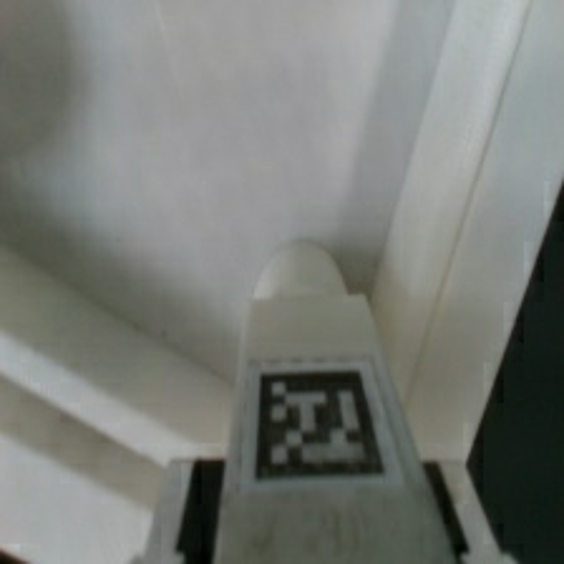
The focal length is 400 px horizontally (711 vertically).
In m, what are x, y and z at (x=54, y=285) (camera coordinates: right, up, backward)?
(-0.071, -0.001, -0.122)

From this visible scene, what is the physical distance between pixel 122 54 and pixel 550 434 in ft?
0.531

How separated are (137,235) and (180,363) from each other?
0.026 metres

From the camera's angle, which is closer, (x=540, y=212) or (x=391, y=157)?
(x=540, y=212)

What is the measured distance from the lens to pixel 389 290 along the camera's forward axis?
0.119 metres

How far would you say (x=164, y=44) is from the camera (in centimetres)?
11.4

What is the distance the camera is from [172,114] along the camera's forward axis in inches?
4.63

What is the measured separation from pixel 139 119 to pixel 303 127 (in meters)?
0.048

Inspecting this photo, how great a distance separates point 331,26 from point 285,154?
0.081ft

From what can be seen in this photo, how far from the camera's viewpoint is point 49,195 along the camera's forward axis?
11.9 cm

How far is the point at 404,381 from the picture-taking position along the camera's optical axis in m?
0.108

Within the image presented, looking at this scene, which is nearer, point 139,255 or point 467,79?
point 467,79

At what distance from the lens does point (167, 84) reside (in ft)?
0.382

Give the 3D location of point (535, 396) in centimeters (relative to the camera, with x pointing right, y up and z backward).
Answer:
(8.9, -2.4, -14.3)

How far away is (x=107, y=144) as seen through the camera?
118mm

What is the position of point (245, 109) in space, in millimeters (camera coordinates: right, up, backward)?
(-12, 28, -119)

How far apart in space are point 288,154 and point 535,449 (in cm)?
11.0

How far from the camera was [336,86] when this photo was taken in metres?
0.119

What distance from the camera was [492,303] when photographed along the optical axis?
0.105 m

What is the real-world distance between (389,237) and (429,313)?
0.026m
